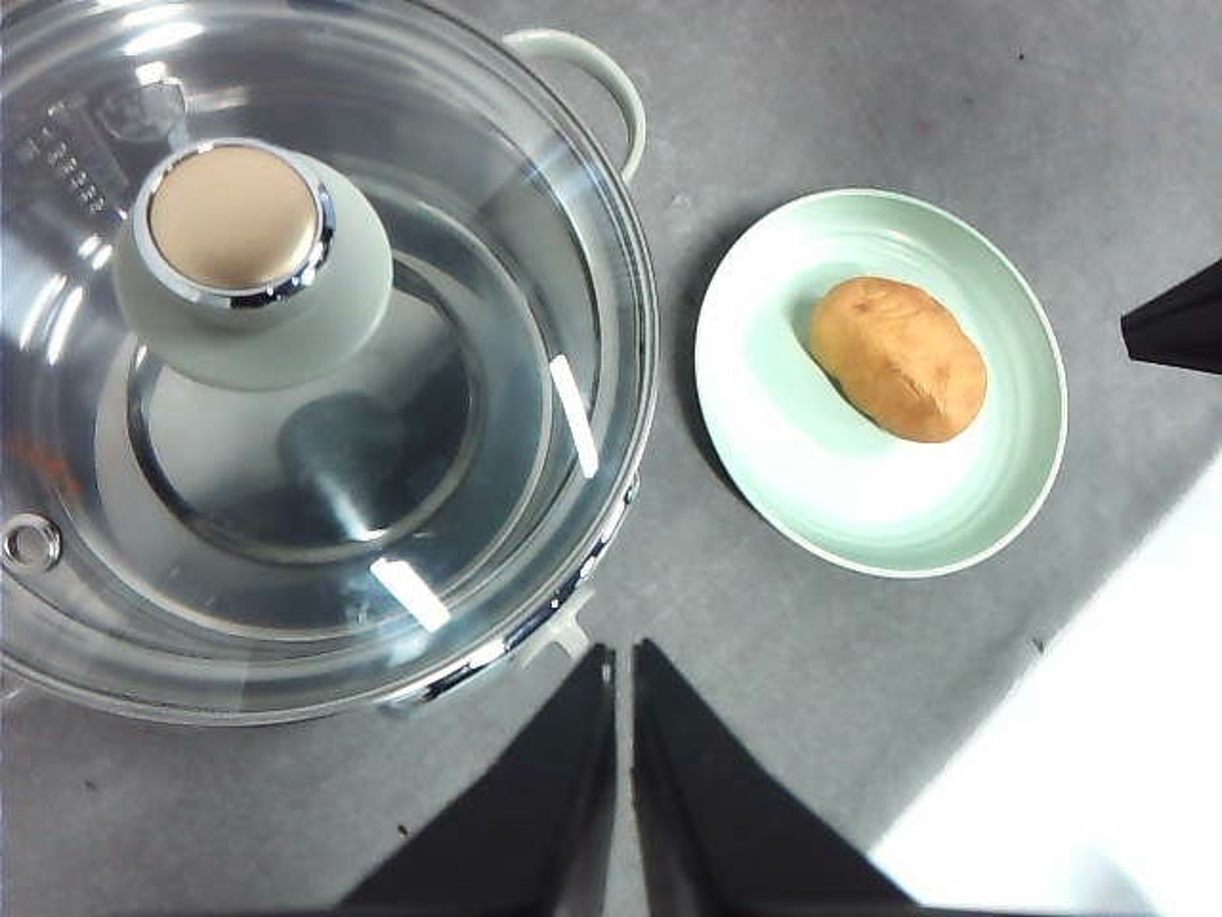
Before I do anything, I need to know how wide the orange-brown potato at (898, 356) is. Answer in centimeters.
Roughly 6.6 cm.
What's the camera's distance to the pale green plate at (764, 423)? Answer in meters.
Roughly 0.448 m.
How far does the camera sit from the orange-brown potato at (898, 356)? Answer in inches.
Roughly 16.5 in.
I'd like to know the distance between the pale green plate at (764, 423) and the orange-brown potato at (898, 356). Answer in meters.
Roughly 0.073 m.
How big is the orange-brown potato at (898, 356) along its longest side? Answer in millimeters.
Roughly 95 mm.
